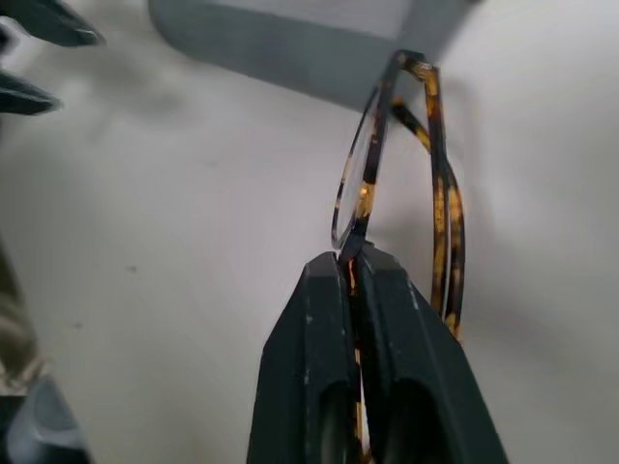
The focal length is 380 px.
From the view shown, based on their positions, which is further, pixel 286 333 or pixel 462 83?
pixel 462 83

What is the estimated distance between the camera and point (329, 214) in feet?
0.440

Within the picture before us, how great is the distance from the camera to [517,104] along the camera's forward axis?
12.4 centimetres

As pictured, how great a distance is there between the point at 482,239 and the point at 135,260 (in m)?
0.143

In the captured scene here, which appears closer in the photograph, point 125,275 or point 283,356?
point 283,356

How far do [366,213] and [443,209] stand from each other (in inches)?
1.18

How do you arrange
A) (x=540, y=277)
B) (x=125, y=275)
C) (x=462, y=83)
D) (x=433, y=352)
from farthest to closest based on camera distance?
(x=125, y=275), (x=462, y=83), (x=540, y=277), (x=433, y=352)

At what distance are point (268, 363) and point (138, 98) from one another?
7.80 inches

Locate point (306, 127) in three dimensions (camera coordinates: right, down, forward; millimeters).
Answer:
(1, -42, 157)

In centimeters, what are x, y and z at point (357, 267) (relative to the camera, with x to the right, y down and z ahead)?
(1.1, 0.8, 8.1)

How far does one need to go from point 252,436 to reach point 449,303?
66mm

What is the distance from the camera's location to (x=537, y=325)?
97mm

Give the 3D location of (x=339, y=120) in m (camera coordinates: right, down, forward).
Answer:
(0.014, -0.043, 0.149)

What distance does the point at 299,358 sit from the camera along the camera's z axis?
62 mm

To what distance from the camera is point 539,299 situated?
0.328 ft

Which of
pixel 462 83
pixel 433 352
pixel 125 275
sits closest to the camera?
pixel 433 352

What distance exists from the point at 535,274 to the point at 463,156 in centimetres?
4.2

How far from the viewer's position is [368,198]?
9.7 centimetres

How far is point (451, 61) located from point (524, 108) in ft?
0.104

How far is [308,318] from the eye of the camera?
0.219ft

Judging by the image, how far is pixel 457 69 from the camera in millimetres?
135

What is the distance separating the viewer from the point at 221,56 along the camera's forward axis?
197 millimetres

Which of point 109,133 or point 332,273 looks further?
point 109,133
